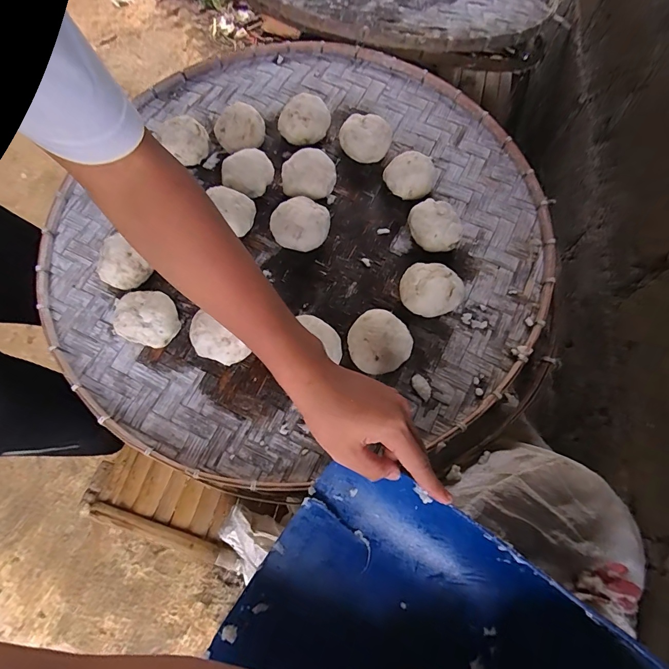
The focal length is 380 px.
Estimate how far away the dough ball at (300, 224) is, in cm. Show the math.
Edges: (269, 223), (330, 223)
Actual size ≈ 8.7 cm
Size in pixels = 330 - 269 = 61 px
Distance from the camera = focal length * actual size / size in pixels = 380 * 8.7 / 61 = 54.2 cm
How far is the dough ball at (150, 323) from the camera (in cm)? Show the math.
Edges: (111, 322), (181, 322)
Actual size ≈ 8.9 cm
Size in pixels = 181 - 111 = 70 px
Distance from the camera = focal length * actual size / size in pixels = 380 * 8.9 / 70 = 48.3 cm
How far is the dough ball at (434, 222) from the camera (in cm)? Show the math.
Edges: (407, 225), (461, 225)
Actual size ≈ 7.8 cm
Size in pixels = 461 - 407 = 54 px
Distance from the camera = focal length * actual size / size in pixels = 380 * 7.8 / 54 = 54.9 cm
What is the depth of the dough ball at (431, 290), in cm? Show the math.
Edges: (398, 290), (464, 290)
Actual size ≈ 8.9 cm
Size in pixels = 464 - 398 = 66 px
Distance from the camera = focal length * actual size / size in pixels = 380 * 8.9 / 66 = 51.2 cm
